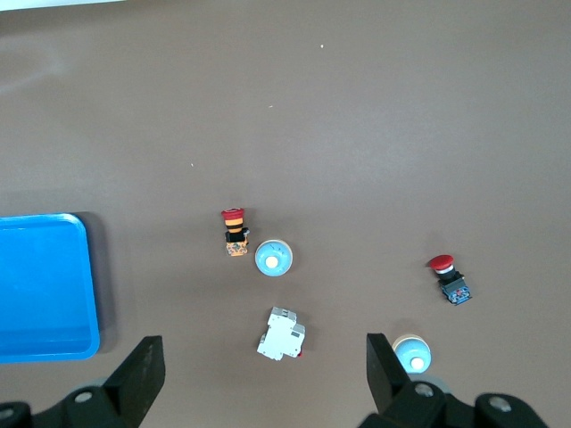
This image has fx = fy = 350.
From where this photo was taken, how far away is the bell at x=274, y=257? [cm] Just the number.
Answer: 57.2
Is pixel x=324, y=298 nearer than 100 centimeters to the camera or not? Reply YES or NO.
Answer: YES
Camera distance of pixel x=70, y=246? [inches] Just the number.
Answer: 24.5
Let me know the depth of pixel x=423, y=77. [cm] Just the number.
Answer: 55.9
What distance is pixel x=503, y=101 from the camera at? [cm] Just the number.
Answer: 55.5
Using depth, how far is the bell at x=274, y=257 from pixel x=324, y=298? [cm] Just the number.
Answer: 12.0
